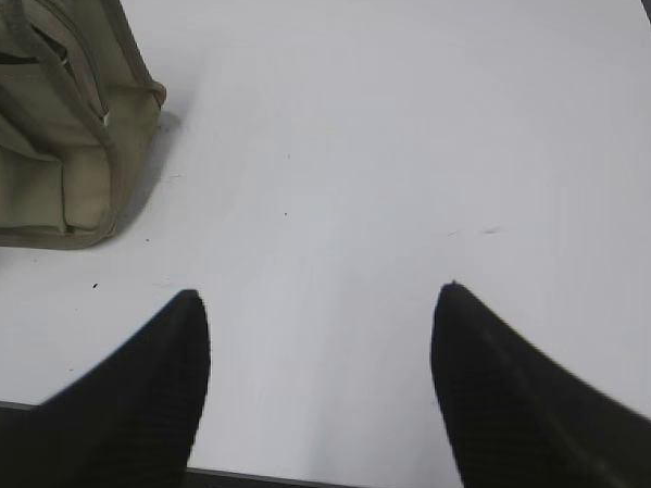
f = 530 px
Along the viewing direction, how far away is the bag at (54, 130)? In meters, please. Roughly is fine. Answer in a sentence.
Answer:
The bag at (54, 130) is at a depth of 0.32 m.
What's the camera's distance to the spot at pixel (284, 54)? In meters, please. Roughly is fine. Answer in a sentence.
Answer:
The spot at pixel (284, 54) sits 0.48 m from the camera.
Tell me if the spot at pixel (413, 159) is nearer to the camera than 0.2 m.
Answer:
No.
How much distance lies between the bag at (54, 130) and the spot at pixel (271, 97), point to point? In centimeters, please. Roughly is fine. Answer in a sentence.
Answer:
As the crow flies, the bag at (54, 130) to the spot at pixel (271, 97) is 18 cm.
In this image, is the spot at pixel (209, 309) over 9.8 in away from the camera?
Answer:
Yes.
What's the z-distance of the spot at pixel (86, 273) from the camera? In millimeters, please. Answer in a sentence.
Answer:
The depth of the spot at pixel (86, 273) is 366 mm.
